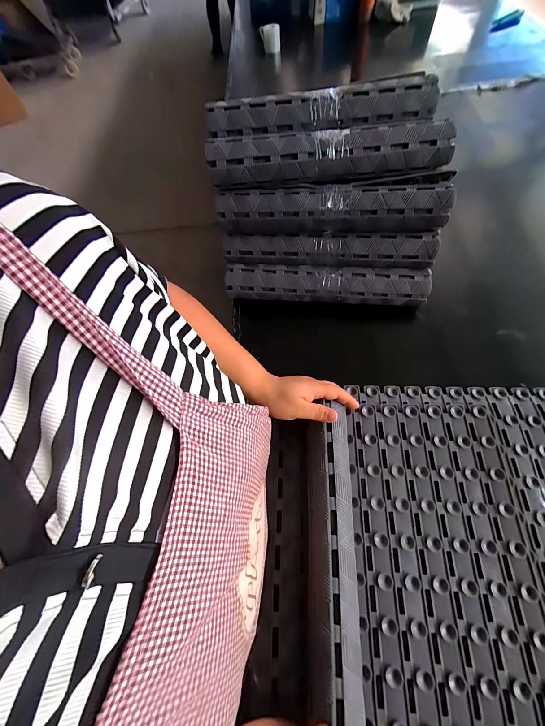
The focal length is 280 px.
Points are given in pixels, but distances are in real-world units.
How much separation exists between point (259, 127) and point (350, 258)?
10.97 inches

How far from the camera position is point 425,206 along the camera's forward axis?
450 mm

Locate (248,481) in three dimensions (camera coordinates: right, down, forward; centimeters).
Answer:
(-2.1, 10.7, 25.1)

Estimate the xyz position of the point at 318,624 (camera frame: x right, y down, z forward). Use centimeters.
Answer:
(5.4, 30.2, 31.7)

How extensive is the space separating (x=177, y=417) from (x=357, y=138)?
0.507 metres

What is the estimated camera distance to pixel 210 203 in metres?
0.512

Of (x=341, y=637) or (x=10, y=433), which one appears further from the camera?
(x=341, y=637)

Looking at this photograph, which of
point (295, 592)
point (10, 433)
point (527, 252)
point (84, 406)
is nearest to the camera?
point (10, 433)

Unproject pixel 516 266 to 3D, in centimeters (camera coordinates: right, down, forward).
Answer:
(61.0, -24.0, 69.5)

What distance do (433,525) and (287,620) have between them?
0.267m

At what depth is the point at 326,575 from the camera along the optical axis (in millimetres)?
334

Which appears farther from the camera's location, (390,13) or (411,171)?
(390,13)

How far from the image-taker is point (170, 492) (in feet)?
0.607

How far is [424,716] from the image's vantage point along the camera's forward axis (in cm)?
31.3

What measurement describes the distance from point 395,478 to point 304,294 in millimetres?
366

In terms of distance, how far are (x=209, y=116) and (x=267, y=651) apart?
0.818 metres

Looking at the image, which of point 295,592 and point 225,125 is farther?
point 225,125

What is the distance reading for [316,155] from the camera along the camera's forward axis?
0.450 metres

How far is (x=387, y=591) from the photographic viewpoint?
0.363 meters

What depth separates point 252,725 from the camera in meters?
0.299

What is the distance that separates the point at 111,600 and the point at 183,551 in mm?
44

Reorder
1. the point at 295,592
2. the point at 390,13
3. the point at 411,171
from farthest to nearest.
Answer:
the point at 390,13, the point at 411,171, the point at 295,592

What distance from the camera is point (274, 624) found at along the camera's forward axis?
1.160 ft
